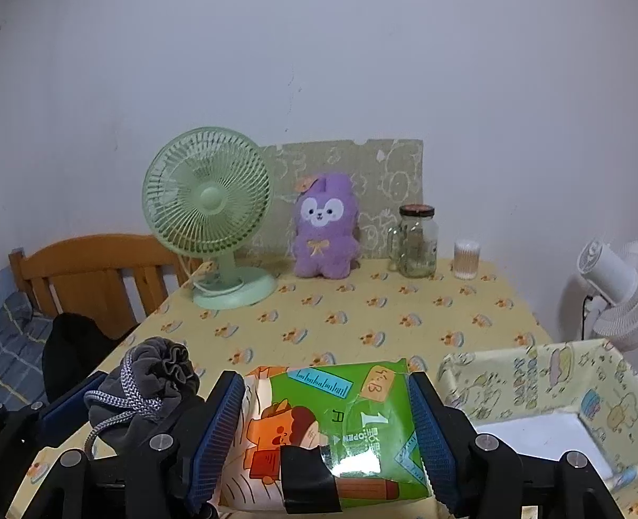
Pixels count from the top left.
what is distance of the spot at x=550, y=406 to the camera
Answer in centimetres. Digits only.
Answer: 24.6
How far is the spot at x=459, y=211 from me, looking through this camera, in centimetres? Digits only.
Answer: 69.9
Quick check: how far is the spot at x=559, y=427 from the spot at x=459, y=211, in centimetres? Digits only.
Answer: 54.9
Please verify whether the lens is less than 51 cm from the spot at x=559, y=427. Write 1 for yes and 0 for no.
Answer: 1
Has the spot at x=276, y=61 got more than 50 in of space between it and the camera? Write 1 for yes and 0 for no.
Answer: 0
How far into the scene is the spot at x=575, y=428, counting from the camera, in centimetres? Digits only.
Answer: 22.5
